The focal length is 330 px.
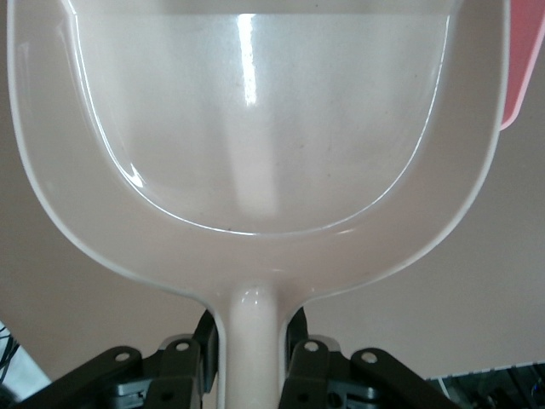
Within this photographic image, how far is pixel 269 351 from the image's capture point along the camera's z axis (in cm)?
13.5

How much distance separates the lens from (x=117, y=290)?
418mm

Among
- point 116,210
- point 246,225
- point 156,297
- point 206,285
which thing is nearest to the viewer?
point 206,285

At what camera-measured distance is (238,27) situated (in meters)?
0.193

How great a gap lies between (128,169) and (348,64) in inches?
5.85

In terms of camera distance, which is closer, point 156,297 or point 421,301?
point 156,297

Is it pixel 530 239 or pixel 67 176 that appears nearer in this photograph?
pixel 67 176

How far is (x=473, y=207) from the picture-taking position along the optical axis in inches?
15.71

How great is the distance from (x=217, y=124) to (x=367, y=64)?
0.322ft

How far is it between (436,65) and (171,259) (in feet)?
0.614

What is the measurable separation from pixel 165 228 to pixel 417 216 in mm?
141

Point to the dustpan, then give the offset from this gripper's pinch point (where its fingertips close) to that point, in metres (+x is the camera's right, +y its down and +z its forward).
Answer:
(255,128), offset (-0.002, -0.112, 0.042)

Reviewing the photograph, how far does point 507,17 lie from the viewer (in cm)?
16.3

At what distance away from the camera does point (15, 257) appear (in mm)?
379

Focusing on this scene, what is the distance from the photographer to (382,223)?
0.615 ft

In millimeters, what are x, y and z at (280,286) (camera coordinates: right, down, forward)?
(3, 38, 162)

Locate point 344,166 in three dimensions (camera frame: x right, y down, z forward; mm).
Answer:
(43, -26, 207)

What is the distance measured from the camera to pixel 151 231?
0.182 meters
